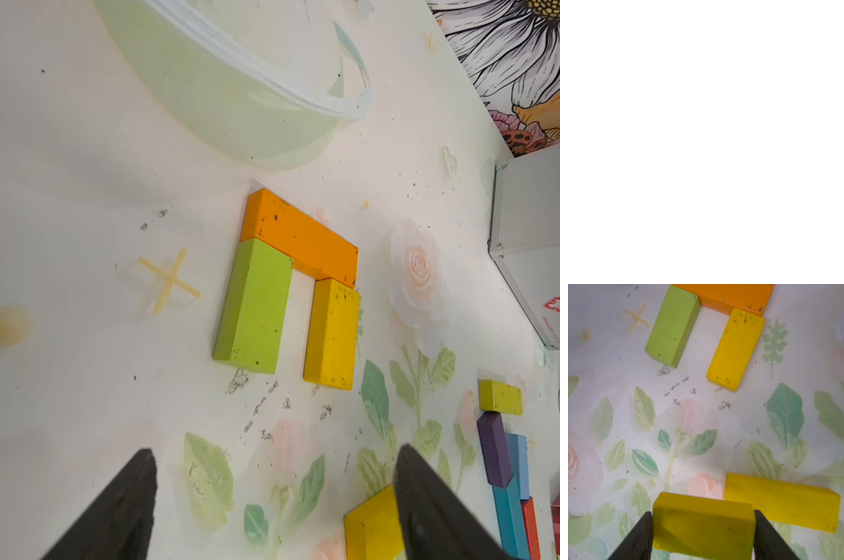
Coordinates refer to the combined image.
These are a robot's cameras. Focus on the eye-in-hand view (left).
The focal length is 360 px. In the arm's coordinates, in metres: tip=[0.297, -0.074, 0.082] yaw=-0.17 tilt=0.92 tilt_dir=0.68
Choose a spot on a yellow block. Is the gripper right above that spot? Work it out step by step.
Yellow block: pixel (333, 333)
Going straight down, the gripper lands at: (158, 418)
Error right in the picture ≈ 0.102 m
Error up in the picture ≈ 0.034 m
Picture right, in the arm's axes = (cos(yaw), sin(yaw)) = (cos(-0.17), sin(-0.17)) = (0.986, -0.169)
Picture up, in the arm's axes = (-sin(yaw), cos(yaw)) = (0.169, 0.986)
Move = error right × picture right + error up × picture up = 0.102 × (0.986, -0.169) + 0.034 × (0.169, 0.986) = (0.106, 0.016) m
New position = tip + move = (0.297, -0.074) + (0.106, 0.016) = (0.403, -0.058) m
Distance to move = √(0.106² + 0.016²) = 0.107 m
Lined up (within 0.02 m)? 0.107 ≥ 0.02, so no
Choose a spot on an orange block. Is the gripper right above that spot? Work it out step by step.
Orange block: pixel (299, 239)
Going straight down, the gripper lands at: (158, 418)
Error right in the picture ≈ 0.076 m
Error up in the picture ≈ 0.084 m
Picture right, in the arm's axes = (cos(yaw), sin(yaw)) = (cos(-0.17), sin(-0.17)) = (0.986, -0.169)
Picture up, in the arm's axes = (-sin(yaw), cos(yaw)) = (0.169, 0.986)
Move = error right × picture right + error up × picture up = 0.076 × (0.986, -0.169) + 0.084 × (0.169, 0.986) = (0.089, 0.070) m
New position = tip + move = (0.297, -0.074) + (0.089, 0.070) = (0.386, -0.004) m
Distance to move = √(0.089² + 0.070²) = 0.113 m
Lined up (within 0.02 m)? 0.113 ≥ 0.02, so no
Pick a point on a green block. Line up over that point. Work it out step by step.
Green block: pixel (256, 307)
Going straight down, the gripper lands at: (158, 418)
Error right in the picture ≈ 0.044 m
Error up in the picture ≈ 0.046 m
Picture right, in the arm's axes = (cos(yaw), sin(yaw)) = (cos(-0.17), sin(-0.17)) = (0.986, -0.169)
Picture up, in the arm's axes = (-sin(yaw), cos(yaw)) = (0.169, 0.986)
Move = error right × picture right + error up × picture up = 0.044 × (0.986, -0.169) + 0.046 × (0.169, 0.986) = (0.051, 0.038) m
New position = tip + move = (0.297, -0.074) + (0.051, 0.038) = (0.348, -0.036) m
Distance to move = √(0.051² + 0.038²) = 0.064 m
Already lined up (within 0.02 m)? 0.064 ≥ 0.02, so no
